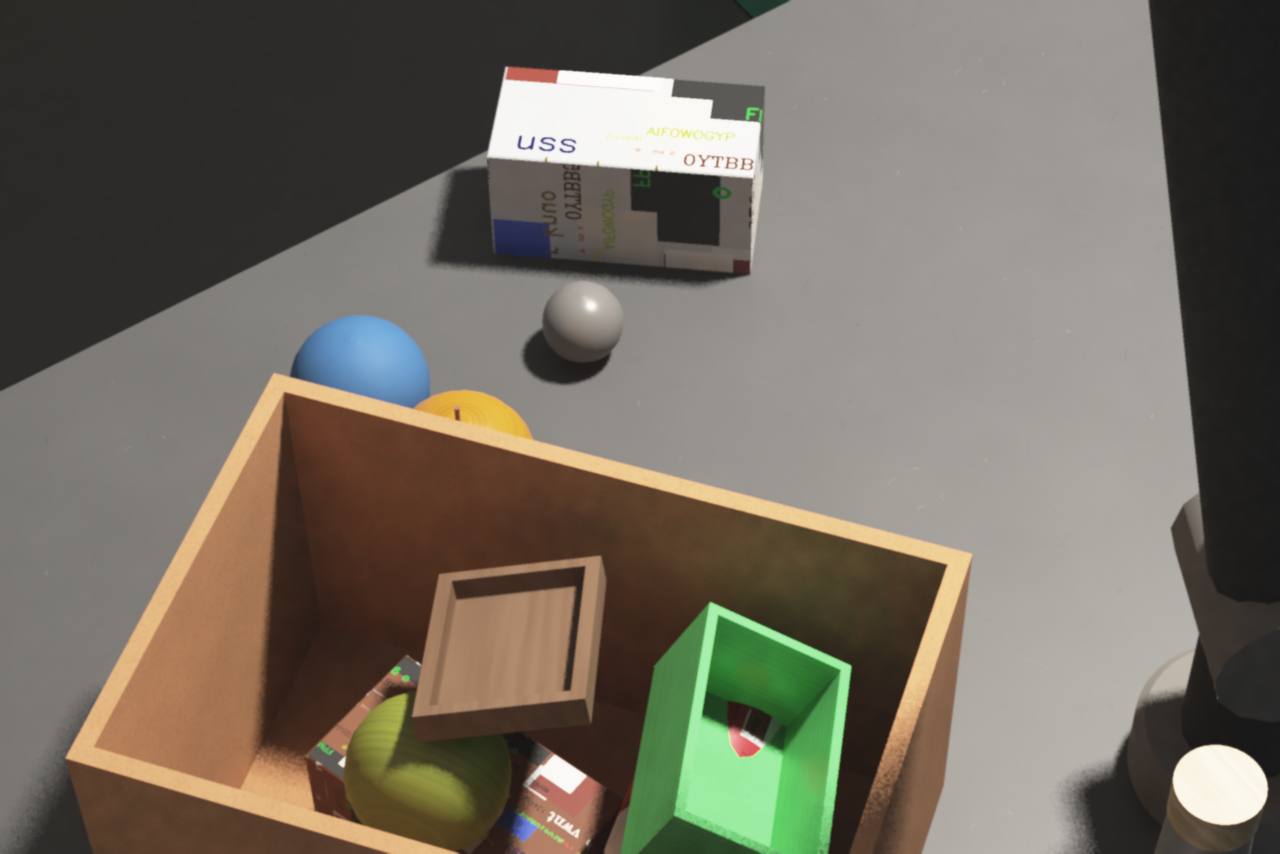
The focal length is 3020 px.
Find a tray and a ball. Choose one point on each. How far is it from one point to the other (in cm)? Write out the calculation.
Tray: at (511, 650), depth ~ 120.7 cm
Ball: at (582, 321), depth ~ 145.3 cm
Offset across the image ~ 14.2 cm
Depth offset = 145.3 - 120.7 = 24.6 cm
Distance = sqrt(offset across the image**2 + depth offset**2) = sqrt(14.2**2 + 24.6**2) = 28.4 cm
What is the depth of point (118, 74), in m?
2.757
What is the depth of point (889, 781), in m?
1.128
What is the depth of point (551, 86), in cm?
150.3
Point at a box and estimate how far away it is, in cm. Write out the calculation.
Location: (626, 169)
Opposite edges: (487, 159), (761, 180)
Size in the image = sqrt((761 - 487)**2 + (180 - 159)**2) = 275 px
Physical size ~ 13.4 cm
Depth = focal length * physical size / size in the image = 3020 * 13.4 / 275 = 147.2 cm
